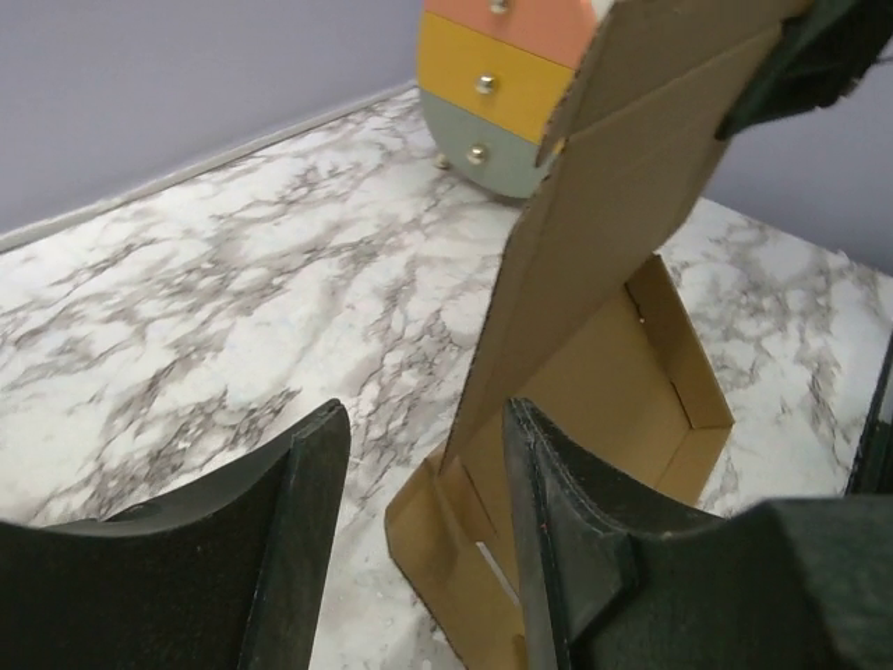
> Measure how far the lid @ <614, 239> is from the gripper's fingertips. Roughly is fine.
Straight-line range from the fingertips to the lid @ <614, 239>: 12 cm.
